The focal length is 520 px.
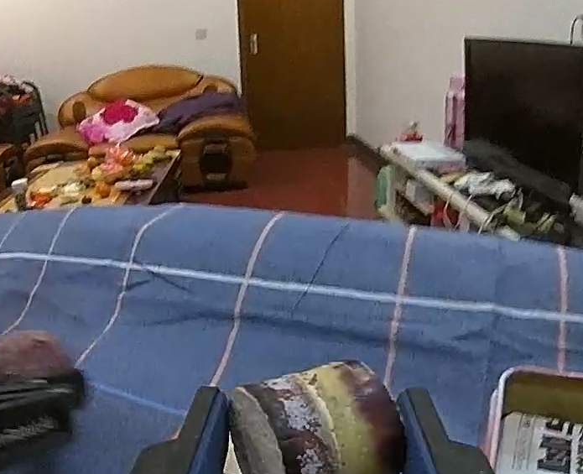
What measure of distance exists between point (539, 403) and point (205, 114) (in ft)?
11.269

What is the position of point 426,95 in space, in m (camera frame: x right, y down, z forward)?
(0.761, -0.813, 2.791)

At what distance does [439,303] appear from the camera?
0.260m

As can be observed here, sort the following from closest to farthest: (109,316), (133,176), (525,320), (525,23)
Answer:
1. (525,320)
2. (109,316)
3. (525,23)
4. (133,176)

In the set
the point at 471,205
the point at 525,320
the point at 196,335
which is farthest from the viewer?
the point at 471,205

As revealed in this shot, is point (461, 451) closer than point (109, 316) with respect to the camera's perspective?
Yes

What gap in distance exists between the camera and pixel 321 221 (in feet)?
1.054

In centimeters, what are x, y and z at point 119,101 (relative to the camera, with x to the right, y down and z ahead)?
(-126.7, -101.1, 357.3)

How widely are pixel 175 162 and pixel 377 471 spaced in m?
2.385

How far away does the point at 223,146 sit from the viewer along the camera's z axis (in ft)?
10.580

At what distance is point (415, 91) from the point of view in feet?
9.642

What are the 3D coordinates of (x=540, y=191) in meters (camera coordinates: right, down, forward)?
(0.760, -0.147, 1.447)

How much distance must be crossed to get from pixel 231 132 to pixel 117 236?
295.5cm

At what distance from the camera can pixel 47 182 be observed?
199.1 centimetres

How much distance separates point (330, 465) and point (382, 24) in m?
3.704

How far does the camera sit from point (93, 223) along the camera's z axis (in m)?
0.372

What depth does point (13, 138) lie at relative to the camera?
11.314 feet

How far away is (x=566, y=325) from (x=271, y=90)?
416.9 centimetres

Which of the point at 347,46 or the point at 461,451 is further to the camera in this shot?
the point at 347,46

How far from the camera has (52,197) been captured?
1821 millimetres

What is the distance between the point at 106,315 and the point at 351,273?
0.164 m

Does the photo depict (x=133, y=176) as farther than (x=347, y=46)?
No

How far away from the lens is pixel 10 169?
307.3cm
